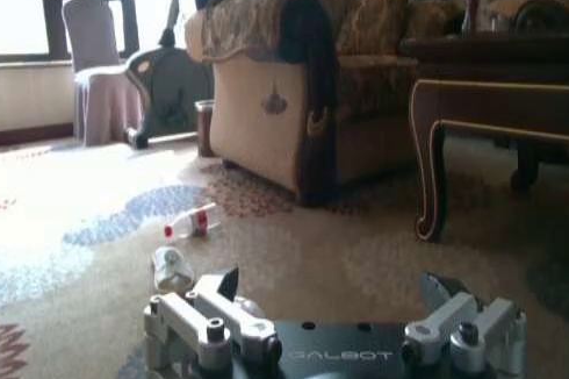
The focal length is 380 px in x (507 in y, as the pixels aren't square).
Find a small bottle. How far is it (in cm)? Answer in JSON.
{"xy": [194, 222], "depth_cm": 136.0}
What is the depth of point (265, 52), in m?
1.440
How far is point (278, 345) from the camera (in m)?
0.122
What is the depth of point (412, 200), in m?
1.612
